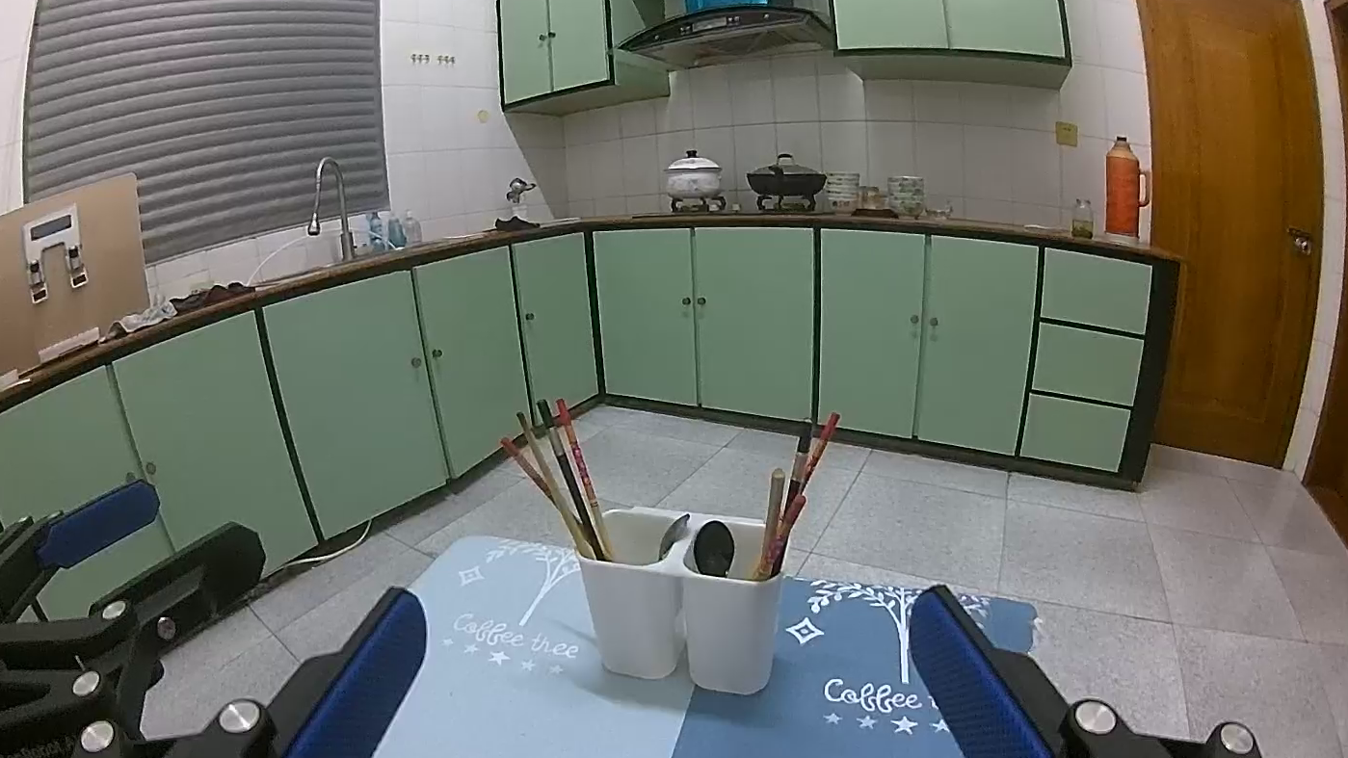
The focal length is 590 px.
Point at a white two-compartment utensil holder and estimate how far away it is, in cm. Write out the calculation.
Location: (653, 611)
Edges: (585, 586), (777, 610)
Size in the image = √((777 - 585)² + (610 - 586)²) = 193 px
True size ≈ 14.3 cm
Depth = focal length · true size / size in the image = 590 · 14.3 / 193 = 43.7 cm
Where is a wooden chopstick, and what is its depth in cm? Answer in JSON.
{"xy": [610, 546], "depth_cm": 45.1}
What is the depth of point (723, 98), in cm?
230.8
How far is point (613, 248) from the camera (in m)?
2.258
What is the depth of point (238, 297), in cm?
118.3
